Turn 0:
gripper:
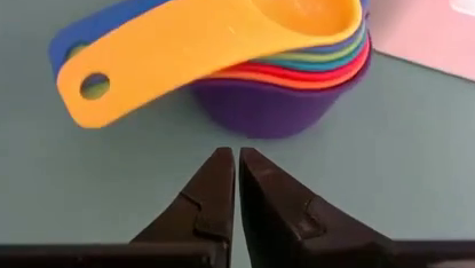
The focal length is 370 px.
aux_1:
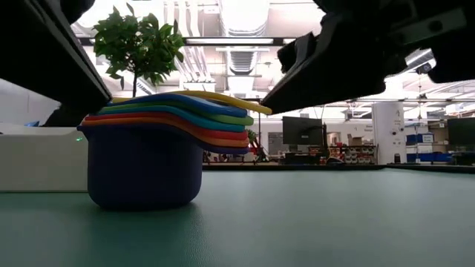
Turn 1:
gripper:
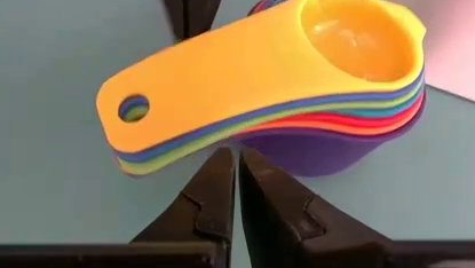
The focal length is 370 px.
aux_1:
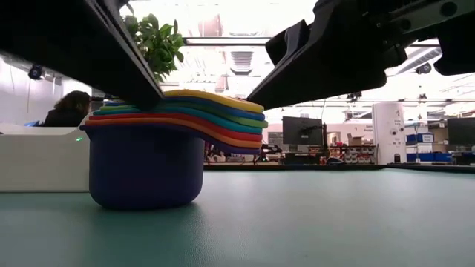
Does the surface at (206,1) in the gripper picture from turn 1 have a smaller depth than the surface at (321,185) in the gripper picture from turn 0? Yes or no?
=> yes
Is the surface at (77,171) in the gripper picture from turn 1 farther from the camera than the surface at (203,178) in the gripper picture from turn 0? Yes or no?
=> yes
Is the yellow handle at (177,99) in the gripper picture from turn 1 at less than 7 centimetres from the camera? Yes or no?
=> no
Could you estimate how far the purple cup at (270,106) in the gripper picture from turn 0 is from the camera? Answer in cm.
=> approx. 16.6 centimetres
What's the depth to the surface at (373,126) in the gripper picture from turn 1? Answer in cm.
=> approx. 14.9 centimetres
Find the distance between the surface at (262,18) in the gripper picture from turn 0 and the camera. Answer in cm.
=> approx. 14.2 centimetres
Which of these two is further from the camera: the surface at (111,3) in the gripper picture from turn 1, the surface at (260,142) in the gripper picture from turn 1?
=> the surface at (111,3) in the gripper picture from turn 1
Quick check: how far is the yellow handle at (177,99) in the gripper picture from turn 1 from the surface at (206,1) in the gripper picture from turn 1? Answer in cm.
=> approx. 4.3 centimetres
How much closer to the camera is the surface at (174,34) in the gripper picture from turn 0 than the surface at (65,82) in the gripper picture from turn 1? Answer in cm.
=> 5.0 centimetres
